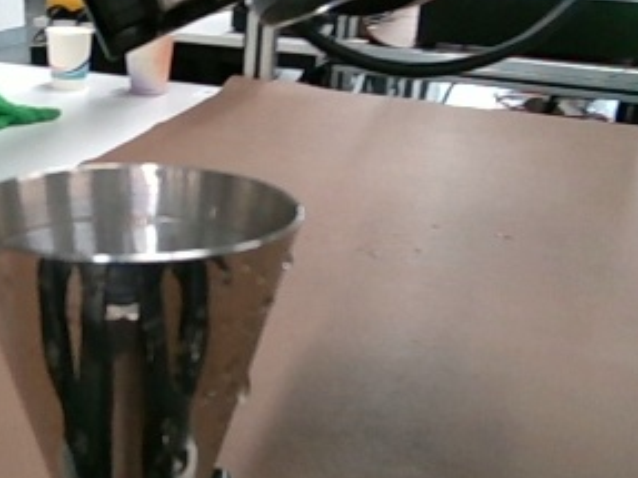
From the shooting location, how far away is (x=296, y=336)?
1.703ft

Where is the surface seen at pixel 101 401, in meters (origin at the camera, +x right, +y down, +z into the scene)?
(-0.026, 0.020, 0.102)

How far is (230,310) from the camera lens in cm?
10.2

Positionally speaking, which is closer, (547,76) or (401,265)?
(401,265)

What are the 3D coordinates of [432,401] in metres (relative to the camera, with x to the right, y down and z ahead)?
(0.058, 0.085, 0.466)

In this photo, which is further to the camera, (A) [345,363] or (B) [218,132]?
(B) [218,132]

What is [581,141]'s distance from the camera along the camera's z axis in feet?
3.610

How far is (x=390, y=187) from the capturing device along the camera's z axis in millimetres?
839

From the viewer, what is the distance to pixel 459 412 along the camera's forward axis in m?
0.460

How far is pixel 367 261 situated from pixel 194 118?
1.548 feet

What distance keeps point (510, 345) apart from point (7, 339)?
1.531 ft

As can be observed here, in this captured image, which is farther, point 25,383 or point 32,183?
point 32,183

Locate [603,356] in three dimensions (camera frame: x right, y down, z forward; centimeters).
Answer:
(16.6, 6.9, 53.9)

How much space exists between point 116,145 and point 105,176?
0.791 meters

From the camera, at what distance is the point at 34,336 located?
0.099 m

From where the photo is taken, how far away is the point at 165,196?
5.36 inches

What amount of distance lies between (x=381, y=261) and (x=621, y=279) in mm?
175

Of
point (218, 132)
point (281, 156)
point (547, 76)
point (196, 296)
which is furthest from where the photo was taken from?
point (547, 76)

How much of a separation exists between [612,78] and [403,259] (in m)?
1.228

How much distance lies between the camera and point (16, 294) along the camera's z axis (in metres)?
0.097

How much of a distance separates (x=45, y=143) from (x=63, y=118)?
0.423 feet

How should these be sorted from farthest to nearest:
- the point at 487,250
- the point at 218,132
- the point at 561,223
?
the point at 218,132 > the point at 561,223 > the point at 487,250

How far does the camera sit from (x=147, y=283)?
0.312 feet
